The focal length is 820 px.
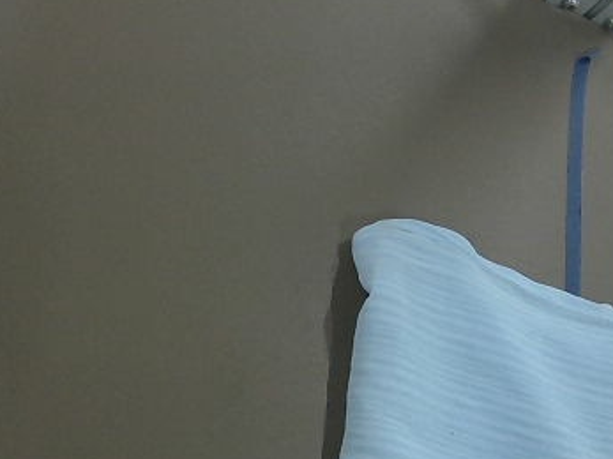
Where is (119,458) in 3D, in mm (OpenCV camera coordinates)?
(-74, 91, 318)

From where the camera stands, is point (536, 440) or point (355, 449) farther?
point (536, 440)

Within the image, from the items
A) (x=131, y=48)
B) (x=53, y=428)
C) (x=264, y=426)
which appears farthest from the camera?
(x=131, y=48)

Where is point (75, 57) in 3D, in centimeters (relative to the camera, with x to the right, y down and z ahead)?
(-10.7, -7.9, 38.1)

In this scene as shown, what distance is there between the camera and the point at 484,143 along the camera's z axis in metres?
0.458

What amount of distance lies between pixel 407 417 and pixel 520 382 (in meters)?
0.067

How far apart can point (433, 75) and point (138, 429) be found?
25.5 cm

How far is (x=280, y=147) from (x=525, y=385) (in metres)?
0.168

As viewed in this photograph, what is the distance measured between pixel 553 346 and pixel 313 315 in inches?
5.23

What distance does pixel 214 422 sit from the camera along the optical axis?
0.339 metres

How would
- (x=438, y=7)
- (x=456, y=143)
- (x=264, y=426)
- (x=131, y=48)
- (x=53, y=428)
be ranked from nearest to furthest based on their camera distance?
(x=53, y=428)
(x=264, y=426)
(x=131, y=48)
(x=456, y=143)
(x=438, y=7)

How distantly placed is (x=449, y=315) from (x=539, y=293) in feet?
0.196

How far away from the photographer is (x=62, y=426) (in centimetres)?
31.5

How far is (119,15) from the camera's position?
0.399m

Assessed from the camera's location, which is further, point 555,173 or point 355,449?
point 555,173

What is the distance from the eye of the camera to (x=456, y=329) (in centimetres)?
39.9

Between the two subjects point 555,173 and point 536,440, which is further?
point 555,173

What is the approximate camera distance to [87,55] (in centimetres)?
38.4

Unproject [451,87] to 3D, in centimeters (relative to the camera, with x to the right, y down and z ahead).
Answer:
(7.9, -7.8, 46.4)

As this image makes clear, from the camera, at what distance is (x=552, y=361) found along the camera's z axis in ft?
1.375

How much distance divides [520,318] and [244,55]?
0.630 feet

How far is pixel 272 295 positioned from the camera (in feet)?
1.223

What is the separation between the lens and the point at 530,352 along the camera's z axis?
415 mm
